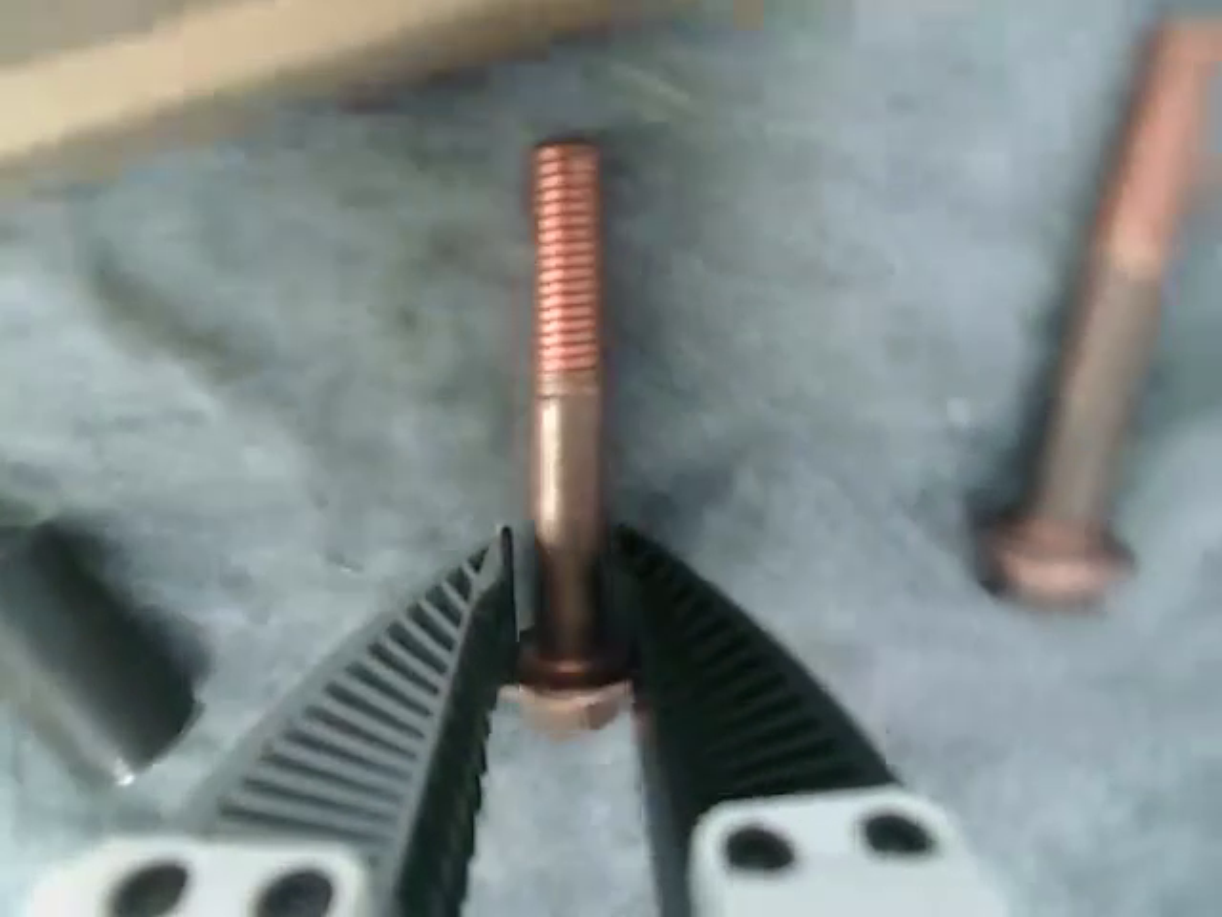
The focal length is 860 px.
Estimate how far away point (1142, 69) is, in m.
0.111
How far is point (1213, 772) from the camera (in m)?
0.144
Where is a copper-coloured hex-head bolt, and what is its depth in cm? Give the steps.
Location: (569, 663)
Endpoints: (546, 144), (574, 728)
Span in pixels = √((574 − 546)² + (728 − 144)²) = 585 px
Physical span ≈ 7.6 cm
Distance = focal length × physical span / span in pixels = 860 × 7.6 / 585 = 11.2 cm
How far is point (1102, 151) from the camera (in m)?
0.114
